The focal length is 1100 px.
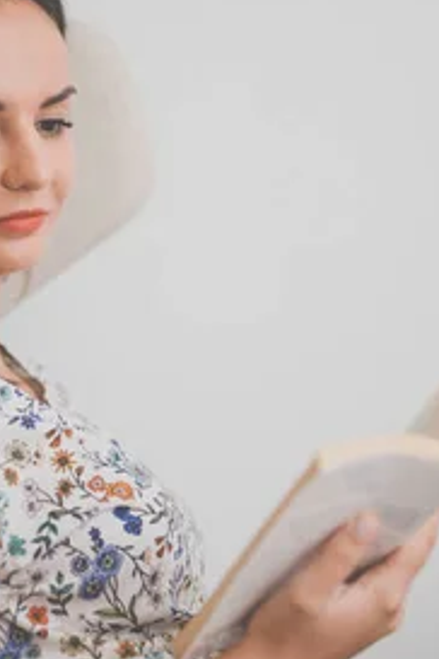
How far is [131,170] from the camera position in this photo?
120cm

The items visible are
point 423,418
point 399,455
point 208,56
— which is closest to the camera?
point 399,455

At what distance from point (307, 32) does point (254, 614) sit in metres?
1.00

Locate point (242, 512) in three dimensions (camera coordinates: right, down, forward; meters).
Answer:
(0.03, 0.27, 1.60)

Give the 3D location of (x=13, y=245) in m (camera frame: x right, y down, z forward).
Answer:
(-0.18, -0.07, 0.96)

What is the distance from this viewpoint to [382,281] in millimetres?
1608

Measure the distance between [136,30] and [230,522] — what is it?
71cm

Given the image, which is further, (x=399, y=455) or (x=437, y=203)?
(x=437, y=203)

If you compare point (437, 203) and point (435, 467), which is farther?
point (437, 203)

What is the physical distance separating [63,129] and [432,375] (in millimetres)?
812

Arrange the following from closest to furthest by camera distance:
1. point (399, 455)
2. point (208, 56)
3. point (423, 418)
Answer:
point (399, 455) → point (423, 418) → point (208, 56)

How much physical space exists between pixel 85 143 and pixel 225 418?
53 cm

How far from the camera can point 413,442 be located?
64cm

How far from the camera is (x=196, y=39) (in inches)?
59.2

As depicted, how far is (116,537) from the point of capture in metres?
0.83

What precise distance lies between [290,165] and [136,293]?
0.29 meters

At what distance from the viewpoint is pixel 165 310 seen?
154 cm

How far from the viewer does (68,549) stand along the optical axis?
0.81m

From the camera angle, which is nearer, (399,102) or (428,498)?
(428,498)

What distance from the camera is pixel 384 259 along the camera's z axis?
5.26ft

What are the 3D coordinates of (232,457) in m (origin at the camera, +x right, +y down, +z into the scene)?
(0.02, 0.19, 1.59)

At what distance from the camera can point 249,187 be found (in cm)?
155

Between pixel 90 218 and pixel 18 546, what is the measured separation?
51 centimetres
